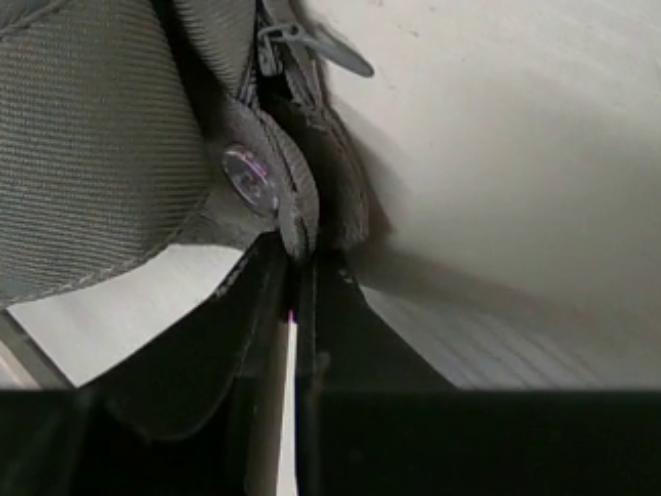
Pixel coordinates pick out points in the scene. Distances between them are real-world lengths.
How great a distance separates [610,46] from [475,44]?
19 mm

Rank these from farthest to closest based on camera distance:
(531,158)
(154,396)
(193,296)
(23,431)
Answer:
(193,296) → (531,158) → (154,396) → (23,431)

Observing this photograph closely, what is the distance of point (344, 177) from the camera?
13.5 cm

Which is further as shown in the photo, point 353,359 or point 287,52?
point 287,52

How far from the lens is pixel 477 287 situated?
0.127m

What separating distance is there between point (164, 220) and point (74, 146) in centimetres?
1.9

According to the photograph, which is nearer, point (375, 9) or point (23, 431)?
point (23, 431)

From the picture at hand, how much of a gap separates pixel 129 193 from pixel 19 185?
0.017 meters

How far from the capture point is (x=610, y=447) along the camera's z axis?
34mm

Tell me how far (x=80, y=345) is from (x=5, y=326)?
3.66 inches

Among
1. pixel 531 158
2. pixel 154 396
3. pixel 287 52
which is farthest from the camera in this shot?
pixel 287 52

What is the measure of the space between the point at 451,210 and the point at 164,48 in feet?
0.171

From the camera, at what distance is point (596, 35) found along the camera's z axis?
0.301ft

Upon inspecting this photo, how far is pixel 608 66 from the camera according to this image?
0.303 feet

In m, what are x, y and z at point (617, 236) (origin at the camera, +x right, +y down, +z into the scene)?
(0.037, -0.002, 0.104)

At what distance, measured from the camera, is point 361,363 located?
0.089m

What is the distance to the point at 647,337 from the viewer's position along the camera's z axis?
0.108 m

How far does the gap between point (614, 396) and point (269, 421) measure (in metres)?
0.085

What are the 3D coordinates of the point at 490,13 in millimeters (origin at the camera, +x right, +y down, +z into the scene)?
(20, -30, 100)

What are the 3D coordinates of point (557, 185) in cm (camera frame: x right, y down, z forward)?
(3.0, -0.8, 10.6)

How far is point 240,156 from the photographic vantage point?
13.9 centimetres

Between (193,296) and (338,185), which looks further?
(193,296)

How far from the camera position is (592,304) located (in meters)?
0.112
